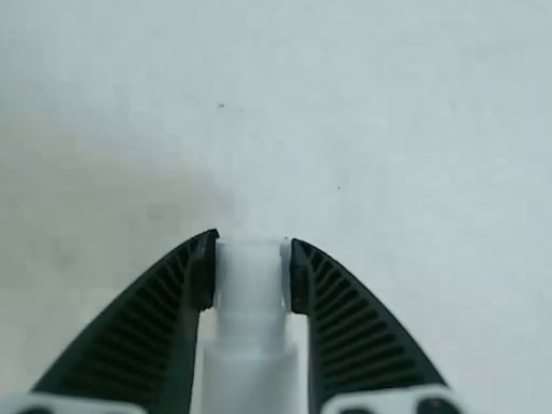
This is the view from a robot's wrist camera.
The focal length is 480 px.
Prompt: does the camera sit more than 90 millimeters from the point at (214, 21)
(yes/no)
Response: Yes

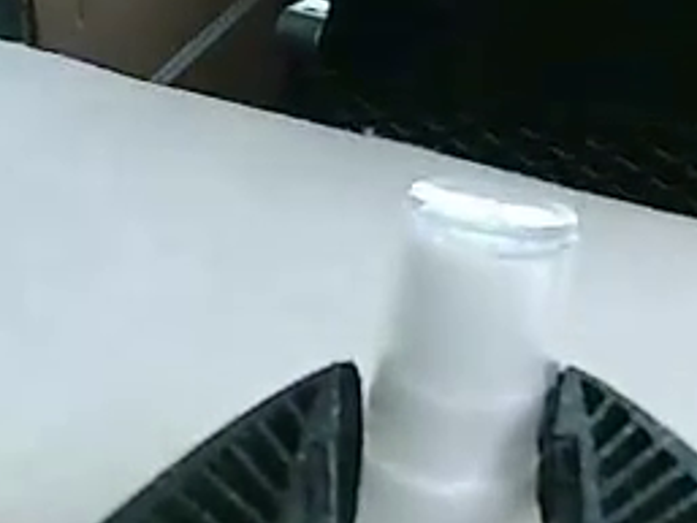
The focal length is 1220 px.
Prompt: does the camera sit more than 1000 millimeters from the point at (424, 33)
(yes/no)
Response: No

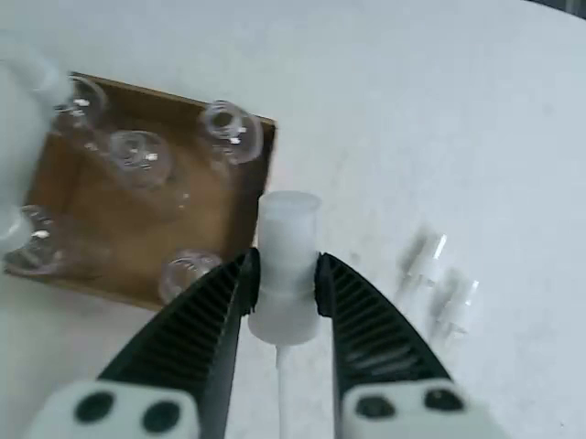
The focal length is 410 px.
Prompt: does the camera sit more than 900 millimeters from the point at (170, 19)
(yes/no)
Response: No

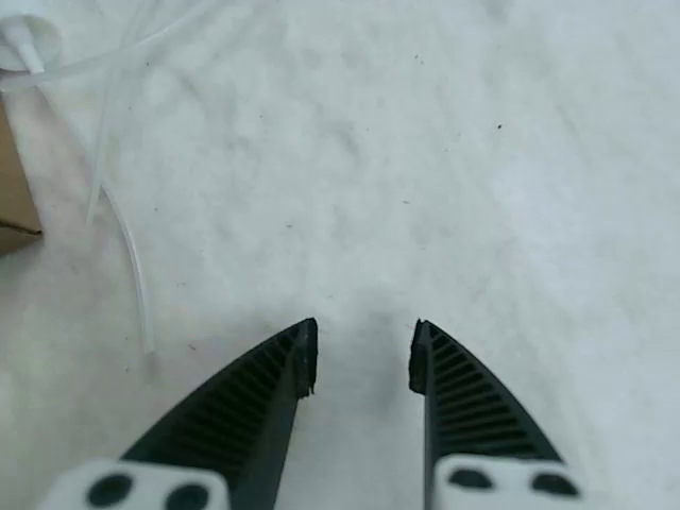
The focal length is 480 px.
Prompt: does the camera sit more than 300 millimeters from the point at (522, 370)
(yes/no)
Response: No

